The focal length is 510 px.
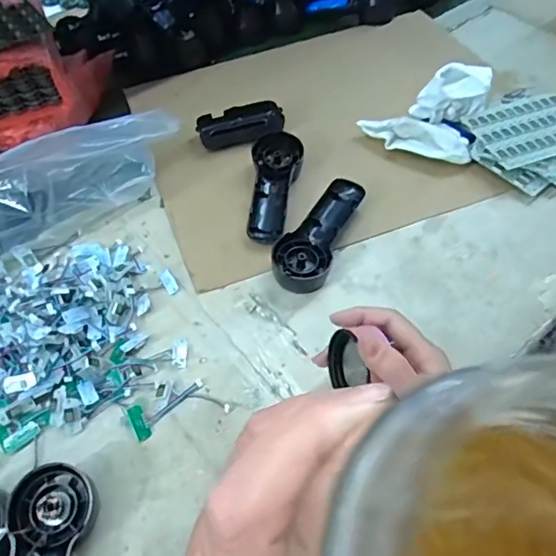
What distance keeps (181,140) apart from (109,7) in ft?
0.926

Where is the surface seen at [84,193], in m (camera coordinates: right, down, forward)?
(-0.212, -0.092, 0.555)

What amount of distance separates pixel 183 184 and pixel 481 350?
1.254 feet

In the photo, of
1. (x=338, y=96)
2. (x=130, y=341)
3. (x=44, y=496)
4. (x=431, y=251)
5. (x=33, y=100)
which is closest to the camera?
(x=44, y=496)

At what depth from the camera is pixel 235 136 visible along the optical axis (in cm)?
64.8

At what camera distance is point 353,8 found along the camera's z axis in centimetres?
85.8

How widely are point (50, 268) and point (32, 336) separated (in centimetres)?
11.9

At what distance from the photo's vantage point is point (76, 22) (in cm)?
77.4

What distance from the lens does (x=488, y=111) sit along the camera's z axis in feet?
2.074

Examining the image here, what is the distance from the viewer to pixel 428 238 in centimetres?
56.7

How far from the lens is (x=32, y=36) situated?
23.10 inches

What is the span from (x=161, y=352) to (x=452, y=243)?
0.330 meters

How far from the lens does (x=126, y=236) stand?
574 millimetres

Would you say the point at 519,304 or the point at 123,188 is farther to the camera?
the point at 123,188

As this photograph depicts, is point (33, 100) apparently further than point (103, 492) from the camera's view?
Yes

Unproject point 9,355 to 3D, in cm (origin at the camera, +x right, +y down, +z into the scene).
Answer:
(-24.4, 7.0, 46.1)

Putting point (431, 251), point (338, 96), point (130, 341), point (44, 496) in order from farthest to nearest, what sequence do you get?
1. point (338, 96)
2. point (431, 251)
3. point (130, 341)
4. point (44, 496)

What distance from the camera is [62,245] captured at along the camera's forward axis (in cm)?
57.0

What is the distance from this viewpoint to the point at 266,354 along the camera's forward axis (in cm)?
48.0

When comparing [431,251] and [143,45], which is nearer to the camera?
[431,251]

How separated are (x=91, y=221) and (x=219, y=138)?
0.191m

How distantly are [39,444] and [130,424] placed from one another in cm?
7.7

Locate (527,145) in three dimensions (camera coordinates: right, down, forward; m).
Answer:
(0.290, -0.155, 0.590)
